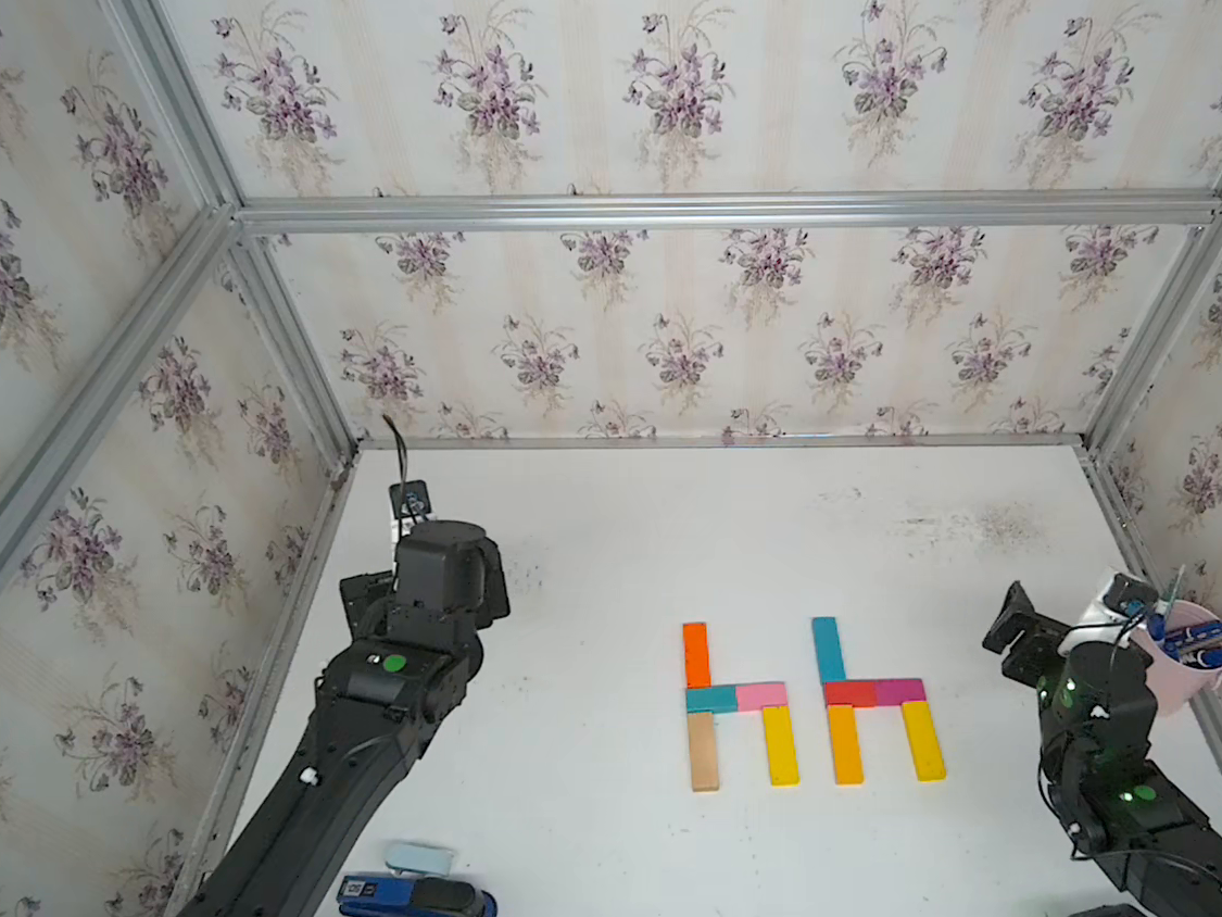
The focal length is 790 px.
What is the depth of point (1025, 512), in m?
1.15
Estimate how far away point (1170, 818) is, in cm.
58.9
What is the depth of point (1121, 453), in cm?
123.5
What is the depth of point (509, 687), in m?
0.96
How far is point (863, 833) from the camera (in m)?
0.86
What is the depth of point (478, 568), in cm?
62.0
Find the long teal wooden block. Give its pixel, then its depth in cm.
(832, 666), 96.4 cm
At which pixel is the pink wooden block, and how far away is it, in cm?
(754, 696), 94.8 cm
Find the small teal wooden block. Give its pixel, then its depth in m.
(717, 698), 0.950 m
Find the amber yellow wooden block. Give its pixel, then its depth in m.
(847, 768), 0.903 m
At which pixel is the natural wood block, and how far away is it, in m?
(702, 733), 0.923 m
